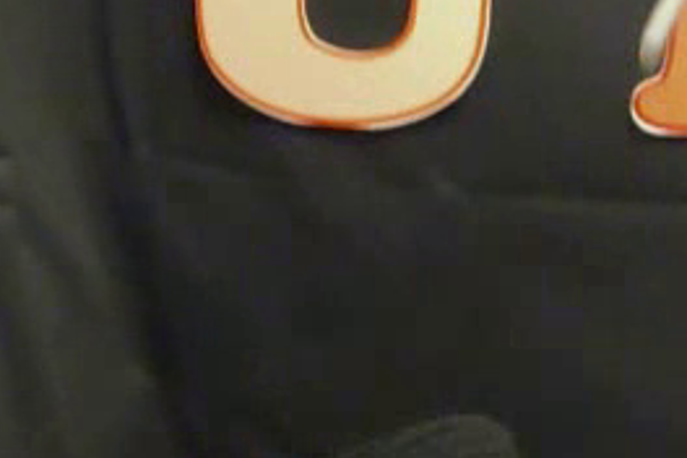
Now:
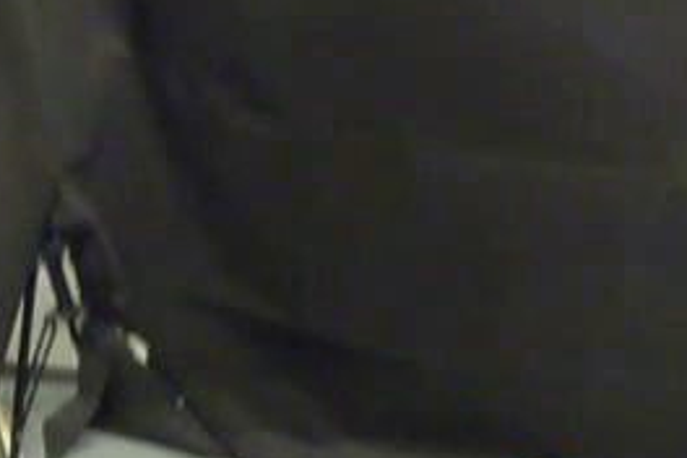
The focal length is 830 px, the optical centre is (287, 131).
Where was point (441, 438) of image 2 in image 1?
out of view
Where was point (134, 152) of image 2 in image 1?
out of view
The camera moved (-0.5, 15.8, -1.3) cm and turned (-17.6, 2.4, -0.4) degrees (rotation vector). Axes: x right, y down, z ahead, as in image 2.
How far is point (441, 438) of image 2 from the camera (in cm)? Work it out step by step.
In image 1: out of view, so can't triangulate
Estimated depth ≈ 106.1 cm
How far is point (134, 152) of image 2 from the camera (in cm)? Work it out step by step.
In image 1: out of view, so can't triangulate
Estimated depth ≈ 104.8 cm
